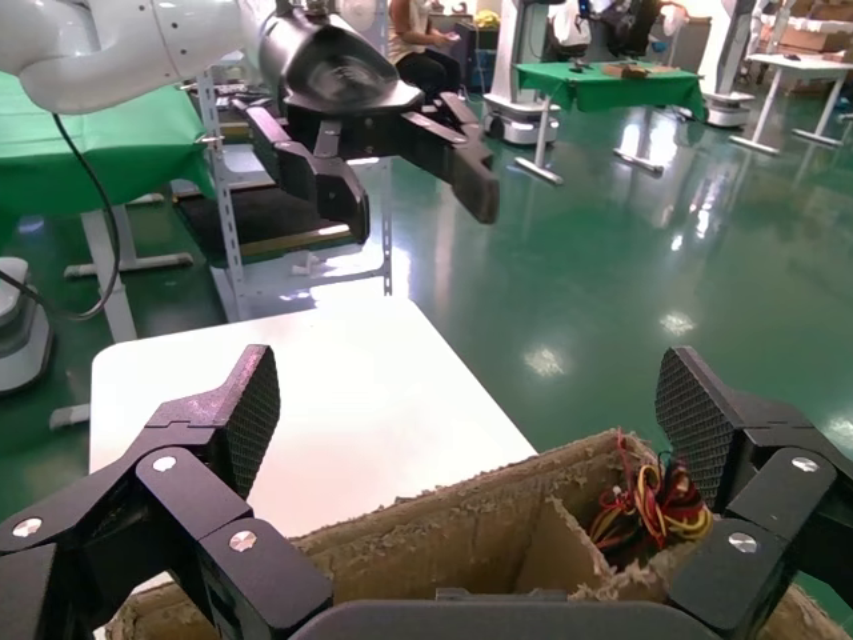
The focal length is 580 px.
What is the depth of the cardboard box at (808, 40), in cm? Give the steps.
True span ≈ 59.7 cm
Edges: (783, 38), (849, 44)
Span in the image = √((849 − 783)² + (44 − 38)²) = 66 px
Distance from the camera = focal length × true span / span in the image = 580 × 59.7 / 66 = 524.6 cm
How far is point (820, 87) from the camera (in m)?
6.610
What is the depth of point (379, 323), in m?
1.101
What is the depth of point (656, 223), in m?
3.308
